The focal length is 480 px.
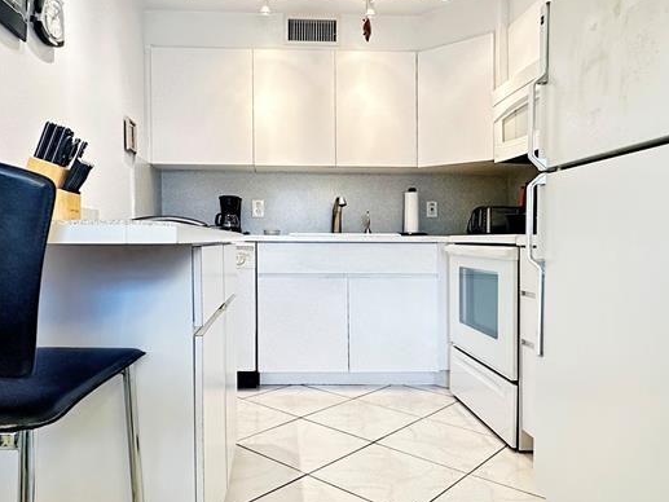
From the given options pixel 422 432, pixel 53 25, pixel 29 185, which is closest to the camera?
pixel 29 185

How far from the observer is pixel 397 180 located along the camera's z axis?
3.46m

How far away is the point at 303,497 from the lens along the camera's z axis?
1.62 m

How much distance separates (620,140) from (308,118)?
223 cm

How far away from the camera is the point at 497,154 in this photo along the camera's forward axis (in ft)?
8.87

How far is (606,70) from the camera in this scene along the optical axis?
1178mm

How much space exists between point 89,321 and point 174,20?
263cm

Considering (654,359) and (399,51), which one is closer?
(654,359)

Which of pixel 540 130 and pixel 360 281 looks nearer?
pixel 540 130

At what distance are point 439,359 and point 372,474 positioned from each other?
3.92 ft

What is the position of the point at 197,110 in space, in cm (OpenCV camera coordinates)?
(-86, -89, 309)

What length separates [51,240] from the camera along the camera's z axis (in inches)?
30.7

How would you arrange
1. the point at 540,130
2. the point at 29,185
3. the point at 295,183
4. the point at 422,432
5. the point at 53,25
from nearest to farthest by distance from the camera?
the point at 29,185, the point at 540,130, the point at 53,25, the point at 422,432, the point at 295,183

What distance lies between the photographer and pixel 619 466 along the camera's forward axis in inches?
44.8

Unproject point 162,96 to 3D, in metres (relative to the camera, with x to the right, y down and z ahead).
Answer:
(-1.07, -0.97, 3.07)

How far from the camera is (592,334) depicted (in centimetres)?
126

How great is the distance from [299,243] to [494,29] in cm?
170

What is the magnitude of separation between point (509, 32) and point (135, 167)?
7.59ft

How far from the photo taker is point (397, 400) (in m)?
2.64

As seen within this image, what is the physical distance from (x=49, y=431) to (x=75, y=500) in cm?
16

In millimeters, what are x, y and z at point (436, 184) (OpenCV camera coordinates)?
(737, -477, 3442)

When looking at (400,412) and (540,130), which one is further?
(400,412)

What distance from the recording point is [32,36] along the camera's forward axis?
1.74 meters
